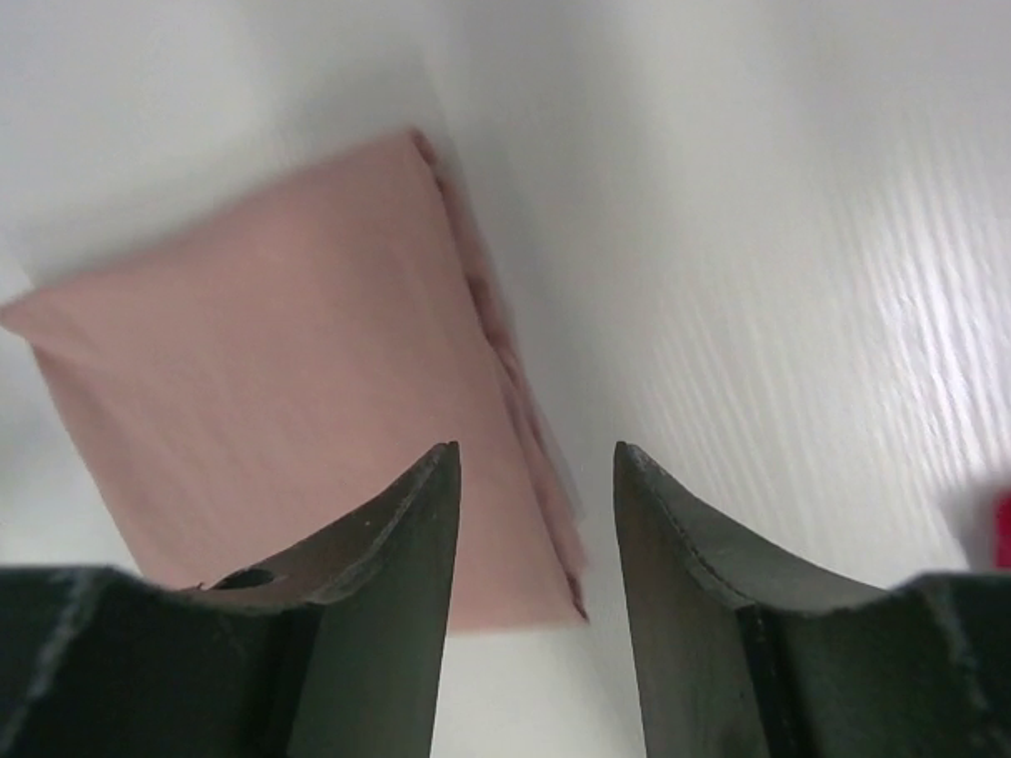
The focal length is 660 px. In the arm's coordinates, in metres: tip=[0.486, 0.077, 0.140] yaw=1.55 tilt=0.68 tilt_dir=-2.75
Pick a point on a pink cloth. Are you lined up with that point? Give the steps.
Pink cloth: pixel (250, 374)
Spot straight below the gripper: (632, 336)
Error right in the image ≈ -0.183 m
Error up in the image ≈ -0.027 m
Image right, in the arm's axes = (cos(yaw), sin(yaw)) = (cos(1.55), sin(1.55)) = (0.021, 1.000)
Image up, in the arm's axes = (-sin(yaw), cos(yaw)) = (-1.000, 0.021)
Move = error right * image right + error up * image up = -0.183 * (0.021, 1.000) + (-0.027) * (-1.000, 0.021) = (0.023, -0.184) m
Goal = tip + move = (0.486, 0.077) + (0.023, -0.184) = (0.509, -0.107) m
Length of the move = sqrt(0.023^2 + (-0.184)^2) = 0.185 m
Lined up (within 0.02 m)? 0.185 >= 0.02, so no
